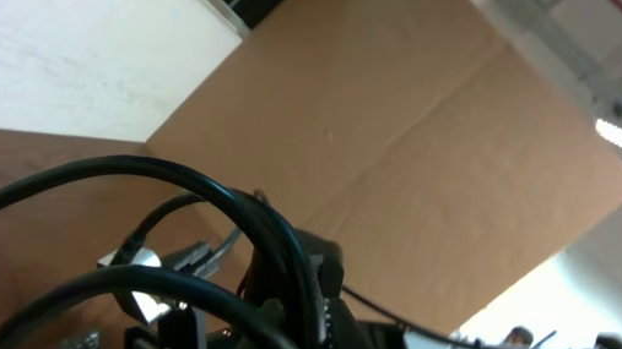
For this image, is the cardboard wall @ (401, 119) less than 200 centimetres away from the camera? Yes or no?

yes

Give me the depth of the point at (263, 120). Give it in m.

0.930 metres

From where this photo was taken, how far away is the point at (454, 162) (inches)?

34.0 inches

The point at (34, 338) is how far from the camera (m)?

0.418 metres

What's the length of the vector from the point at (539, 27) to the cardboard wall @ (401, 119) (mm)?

2670 millimetres

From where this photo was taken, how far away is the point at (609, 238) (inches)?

118.0 inches

